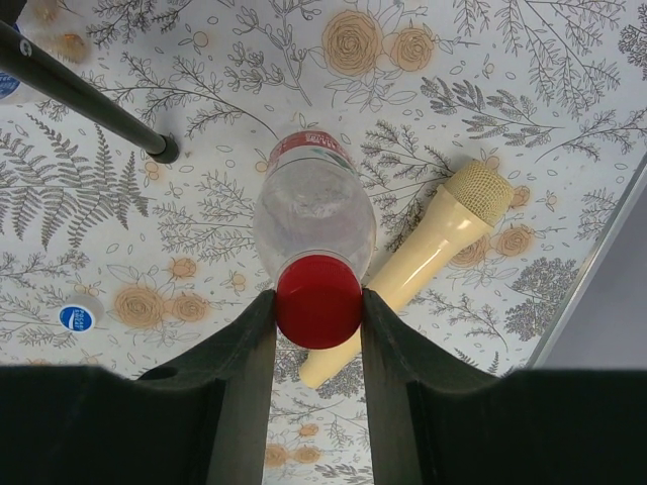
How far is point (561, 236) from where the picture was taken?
33.4 centimetres

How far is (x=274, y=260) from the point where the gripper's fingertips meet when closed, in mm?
28

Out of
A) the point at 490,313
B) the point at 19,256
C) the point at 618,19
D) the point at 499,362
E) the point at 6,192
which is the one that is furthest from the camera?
the point at 499,362

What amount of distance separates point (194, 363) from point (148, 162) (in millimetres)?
241

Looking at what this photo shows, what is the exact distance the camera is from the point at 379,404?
3.86 inches

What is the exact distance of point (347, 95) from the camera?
0.273 m

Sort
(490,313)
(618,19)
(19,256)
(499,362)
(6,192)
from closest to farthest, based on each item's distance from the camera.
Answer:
(618,19) < (6,192) < (19,256) < (490,313) < (499,362)

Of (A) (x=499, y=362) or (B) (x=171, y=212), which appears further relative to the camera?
(A) (x=499, y=362)

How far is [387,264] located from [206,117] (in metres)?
0.171

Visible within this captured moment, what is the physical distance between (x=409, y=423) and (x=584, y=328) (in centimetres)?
40.2

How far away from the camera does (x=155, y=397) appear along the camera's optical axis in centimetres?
4.4

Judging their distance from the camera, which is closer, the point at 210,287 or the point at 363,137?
the point at 363,137

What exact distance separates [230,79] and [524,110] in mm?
208

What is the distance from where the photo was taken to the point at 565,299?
1.192ft

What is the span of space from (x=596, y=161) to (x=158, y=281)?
0.362 meters

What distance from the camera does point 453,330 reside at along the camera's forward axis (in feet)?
1.212

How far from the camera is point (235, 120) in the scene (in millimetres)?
274

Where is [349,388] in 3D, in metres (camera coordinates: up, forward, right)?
(-0.140, 0.393, 0.025)

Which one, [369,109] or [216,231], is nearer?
[369,109]

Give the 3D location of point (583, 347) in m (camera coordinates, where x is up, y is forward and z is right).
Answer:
(-0.098, 0.385, 0.255)

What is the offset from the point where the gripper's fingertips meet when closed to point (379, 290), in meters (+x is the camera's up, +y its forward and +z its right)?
(-0.015, 0.161, 0.045)

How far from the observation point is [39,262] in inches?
12.21

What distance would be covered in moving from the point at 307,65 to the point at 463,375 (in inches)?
9.51

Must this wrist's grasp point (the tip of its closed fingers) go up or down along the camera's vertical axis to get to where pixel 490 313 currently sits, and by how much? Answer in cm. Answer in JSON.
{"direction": "down", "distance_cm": 4.2}

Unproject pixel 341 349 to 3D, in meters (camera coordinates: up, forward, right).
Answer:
(-0.085, 0.332, 0.014)

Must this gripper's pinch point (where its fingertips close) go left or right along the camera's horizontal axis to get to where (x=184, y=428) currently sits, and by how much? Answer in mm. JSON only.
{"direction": "left", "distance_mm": 17}

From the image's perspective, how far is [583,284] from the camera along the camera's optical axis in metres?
0.357
